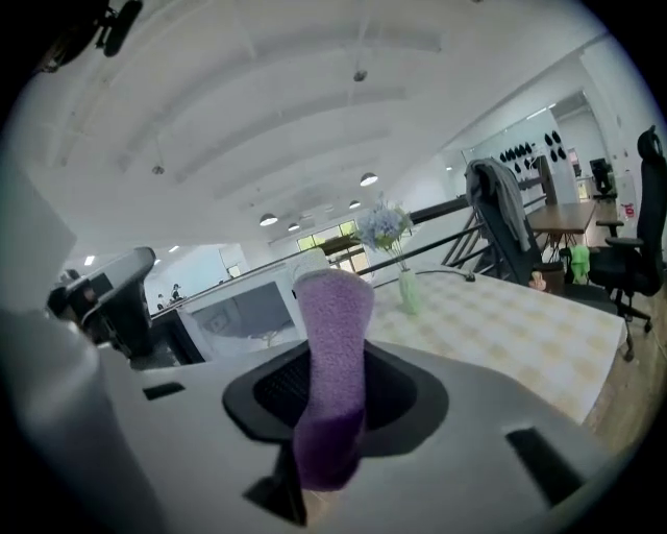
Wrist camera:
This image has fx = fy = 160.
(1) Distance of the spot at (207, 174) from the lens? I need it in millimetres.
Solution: 2920
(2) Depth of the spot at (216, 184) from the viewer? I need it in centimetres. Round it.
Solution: 340
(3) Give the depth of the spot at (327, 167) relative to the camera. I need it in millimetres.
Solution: 4807
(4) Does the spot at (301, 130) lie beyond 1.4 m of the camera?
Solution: Yes.
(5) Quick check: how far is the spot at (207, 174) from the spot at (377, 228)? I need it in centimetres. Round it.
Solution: 461
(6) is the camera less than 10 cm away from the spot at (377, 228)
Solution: No.
